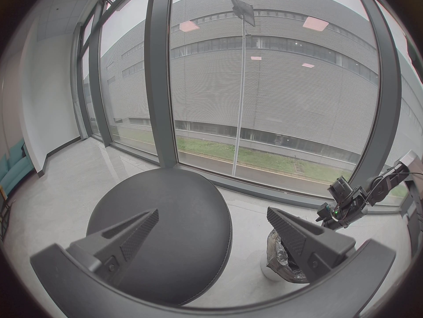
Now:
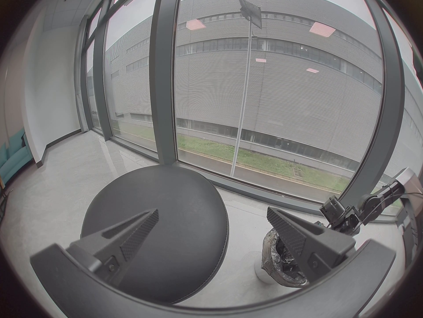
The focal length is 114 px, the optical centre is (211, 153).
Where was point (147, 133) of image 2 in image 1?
[146, 137]
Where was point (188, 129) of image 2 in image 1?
[188, 131]
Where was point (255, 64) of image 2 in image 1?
[250, 62]
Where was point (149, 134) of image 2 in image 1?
[149, 137]
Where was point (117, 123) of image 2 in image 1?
[116, 129]
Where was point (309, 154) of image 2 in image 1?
[309, 149]
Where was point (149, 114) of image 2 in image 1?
[148, 118]
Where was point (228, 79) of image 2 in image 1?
[224, 79]
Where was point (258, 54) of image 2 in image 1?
[253, 52]
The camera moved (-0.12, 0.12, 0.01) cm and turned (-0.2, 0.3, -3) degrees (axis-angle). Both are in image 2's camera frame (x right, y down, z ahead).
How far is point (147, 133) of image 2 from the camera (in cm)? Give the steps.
In image 1: (146, 137)
Lens distortion: too large to triangulate
Depth ≈ 107.4 cm
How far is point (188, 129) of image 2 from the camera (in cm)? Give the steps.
In image 1: (188, 131)
Lens distortion: small
With the camera's turn undone = (188, 131) rotated by (0.2, -0.3, 3) degrees = (189, 129)
Parallax in x = 189 − 188 = 1 px, too small to triangulate
Depth ≈ 86.0 cm
